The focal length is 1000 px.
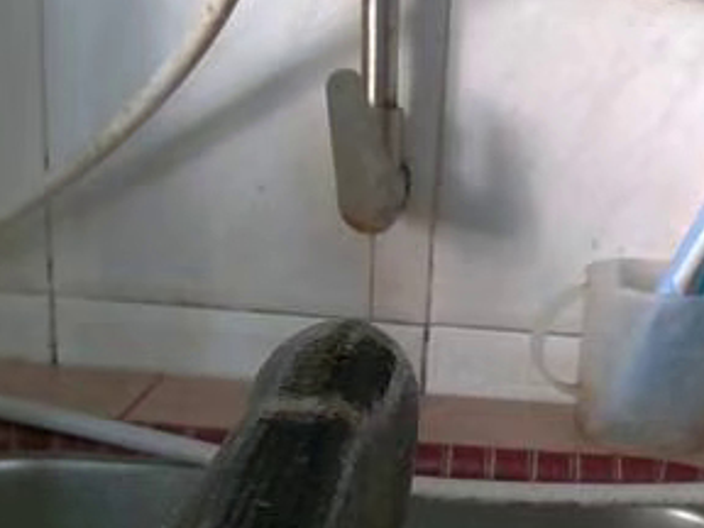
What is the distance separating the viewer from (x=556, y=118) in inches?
18.33

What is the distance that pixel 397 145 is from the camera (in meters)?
0.45

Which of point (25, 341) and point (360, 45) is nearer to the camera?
point (360, 45)

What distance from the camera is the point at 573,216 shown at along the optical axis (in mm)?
474

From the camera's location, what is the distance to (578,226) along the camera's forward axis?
0.47 m

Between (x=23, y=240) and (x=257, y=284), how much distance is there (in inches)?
4.52

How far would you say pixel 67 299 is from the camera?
518 millimetres

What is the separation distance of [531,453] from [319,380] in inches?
14.43

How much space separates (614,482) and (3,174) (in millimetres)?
324

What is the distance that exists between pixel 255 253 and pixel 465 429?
0.444 ft

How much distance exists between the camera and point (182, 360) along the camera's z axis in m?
0.52

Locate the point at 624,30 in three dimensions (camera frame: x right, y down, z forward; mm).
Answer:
(128, -110, 452)

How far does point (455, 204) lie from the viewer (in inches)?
18.96

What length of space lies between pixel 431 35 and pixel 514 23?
0.04 m

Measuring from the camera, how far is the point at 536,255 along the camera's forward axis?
48.1 centimetres

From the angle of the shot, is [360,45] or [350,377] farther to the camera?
[360,45]

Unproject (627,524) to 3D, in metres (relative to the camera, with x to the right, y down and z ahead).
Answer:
(0.117, 0.112, 0.405)

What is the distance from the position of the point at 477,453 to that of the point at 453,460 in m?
0.01

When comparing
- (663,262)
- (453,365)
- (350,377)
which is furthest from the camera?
(453,365)

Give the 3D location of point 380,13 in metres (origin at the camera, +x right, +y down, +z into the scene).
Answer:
(0.014, -0.109, 0.436)

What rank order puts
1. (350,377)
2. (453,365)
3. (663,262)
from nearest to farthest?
(350,377) < (663,262) < (453,365)

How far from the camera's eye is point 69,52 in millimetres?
490
